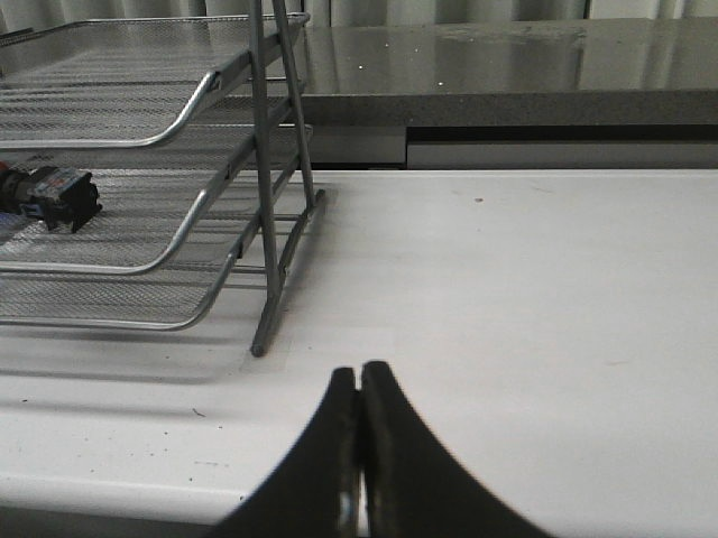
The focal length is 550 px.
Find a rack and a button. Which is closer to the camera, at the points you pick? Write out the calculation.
Rack: at (264, 191), depth ≈ 41.1 cm
Button: at (51, 196), depth ≈ 34.3 cm
Comparison: 34.3 < 41.1
Closer: button
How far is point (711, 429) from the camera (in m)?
0.32
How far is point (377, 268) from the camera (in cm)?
48.7
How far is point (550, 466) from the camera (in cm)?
30.2
